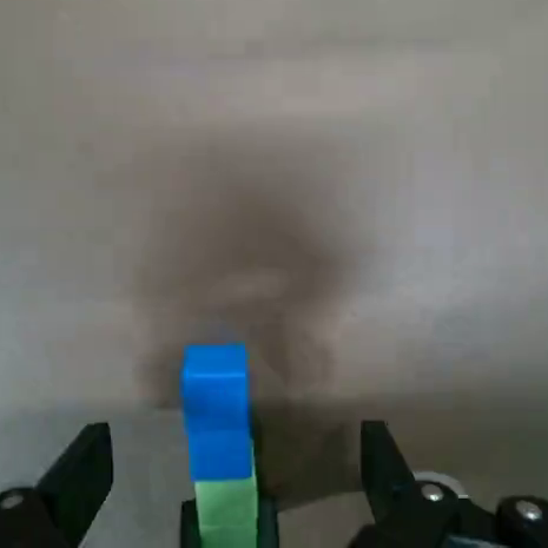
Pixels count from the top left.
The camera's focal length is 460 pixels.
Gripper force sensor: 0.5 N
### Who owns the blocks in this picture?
The photo can't tell me who owns them.

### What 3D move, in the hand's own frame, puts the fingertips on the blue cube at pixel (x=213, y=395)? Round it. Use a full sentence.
Measured from the fingertips in the gripper frame, the blue cube at pixel (x=213, y=395) lies 0 inches to the left, 1 inch up and 1 inch back.

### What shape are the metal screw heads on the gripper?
The screw heads look round.

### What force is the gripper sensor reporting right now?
The gripper force sensor reads 0.5 N.

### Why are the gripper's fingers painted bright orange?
They're black, not orange.

